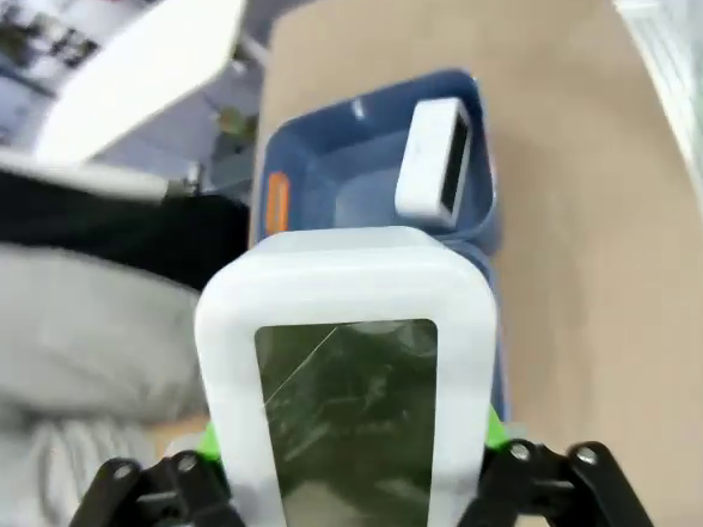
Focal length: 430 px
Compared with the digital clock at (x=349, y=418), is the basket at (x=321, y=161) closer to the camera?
No
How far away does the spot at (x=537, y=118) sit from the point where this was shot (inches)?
About 18.9 inches
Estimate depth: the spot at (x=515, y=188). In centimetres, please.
About 47.2 centimetres
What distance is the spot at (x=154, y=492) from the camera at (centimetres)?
About 8.7 centimetres
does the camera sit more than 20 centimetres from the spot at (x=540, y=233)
Yes
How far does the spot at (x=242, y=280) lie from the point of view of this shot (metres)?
About 0.090 metres
